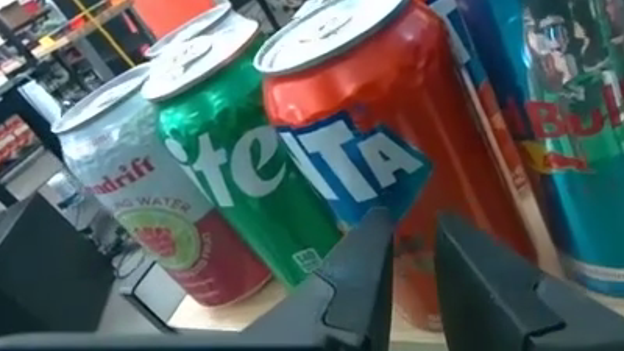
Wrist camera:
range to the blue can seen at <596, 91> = 12.5 cm
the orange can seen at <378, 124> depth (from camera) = 14.0 cm
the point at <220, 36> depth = 20.9 cm
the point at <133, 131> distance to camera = 22.4 cm
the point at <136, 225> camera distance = 24.9 cm
